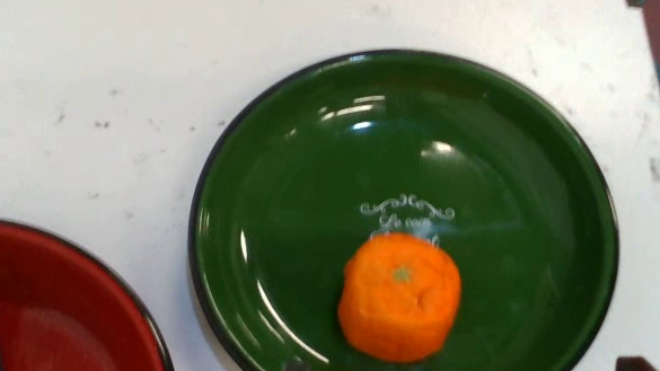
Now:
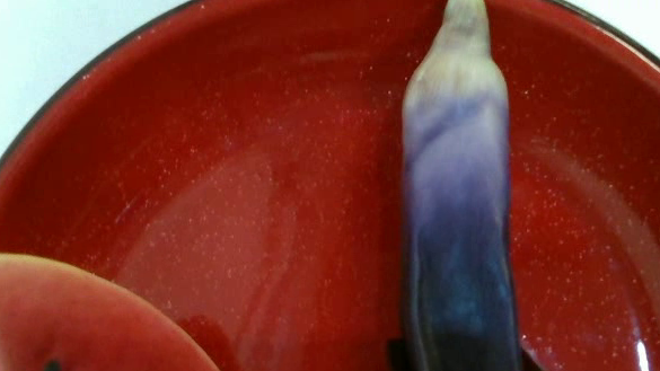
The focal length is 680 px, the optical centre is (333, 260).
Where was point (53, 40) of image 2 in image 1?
out of view
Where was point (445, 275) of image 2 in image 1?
out of view
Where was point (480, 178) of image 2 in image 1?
out of view
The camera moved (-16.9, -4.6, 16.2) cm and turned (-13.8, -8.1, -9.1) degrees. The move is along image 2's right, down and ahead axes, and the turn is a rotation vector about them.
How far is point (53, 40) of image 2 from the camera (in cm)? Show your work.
Match in image 1: out of view, so can't triangulate
Depth by eye ≈ 24.5 cm
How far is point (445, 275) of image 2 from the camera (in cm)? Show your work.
Match in image 1: out of view, so can't triangulate
Depth by eye ≈ 18.0 cm
